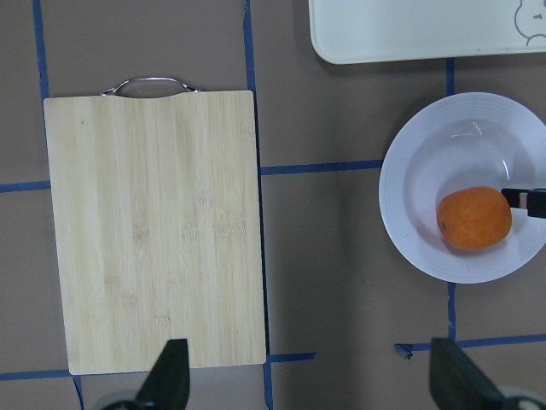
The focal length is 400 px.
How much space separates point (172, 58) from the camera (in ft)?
1.519

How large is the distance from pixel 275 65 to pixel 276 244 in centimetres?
21.5

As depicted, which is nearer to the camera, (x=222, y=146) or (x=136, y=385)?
(x=222, y=146)

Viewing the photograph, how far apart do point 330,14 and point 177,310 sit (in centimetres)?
39.7

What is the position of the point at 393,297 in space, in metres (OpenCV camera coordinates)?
(0.151, 0.116, 0.503)

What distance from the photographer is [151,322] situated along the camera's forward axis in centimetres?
48.7

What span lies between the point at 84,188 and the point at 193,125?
14.9 centimetres

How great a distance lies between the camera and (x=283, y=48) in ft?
1.531

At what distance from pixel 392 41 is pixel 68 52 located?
379 millimetres

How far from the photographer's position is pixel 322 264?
1.623 feet

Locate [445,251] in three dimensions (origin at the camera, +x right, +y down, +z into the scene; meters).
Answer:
(0.206, 0.054, 0.477)

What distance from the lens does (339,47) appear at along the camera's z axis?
1.529ft

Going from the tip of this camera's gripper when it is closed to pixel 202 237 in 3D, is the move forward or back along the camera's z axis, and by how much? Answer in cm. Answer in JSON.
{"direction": "forward", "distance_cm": 31.9}

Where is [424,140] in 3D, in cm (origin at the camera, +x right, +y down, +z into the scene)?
(17.3, -7.7, 46.0)

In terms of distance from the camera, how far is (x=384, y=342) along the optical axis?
1.666ft

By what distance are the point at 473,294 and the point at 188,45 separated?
0.468 m

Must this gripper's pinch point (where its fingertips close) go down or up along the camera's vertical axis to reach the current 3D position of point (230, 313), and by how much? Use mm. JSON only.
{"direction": "down", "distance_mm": 74}

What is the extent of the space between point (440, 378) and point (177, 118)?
15.96 inches

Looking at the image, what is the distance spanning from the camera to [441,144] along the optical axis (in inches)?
18.53

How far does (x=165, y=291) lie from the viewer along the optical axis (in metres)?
0.484

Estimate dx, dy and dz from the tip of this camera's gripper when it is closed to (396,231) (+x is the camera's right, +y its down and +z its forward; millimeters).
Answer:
(129, -28, 303)

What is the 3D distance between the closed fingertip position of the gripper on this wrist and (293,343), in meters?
0.362

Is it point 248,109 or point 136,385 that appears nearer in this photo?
point 248,109

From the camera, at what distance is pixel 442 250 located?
0.477m
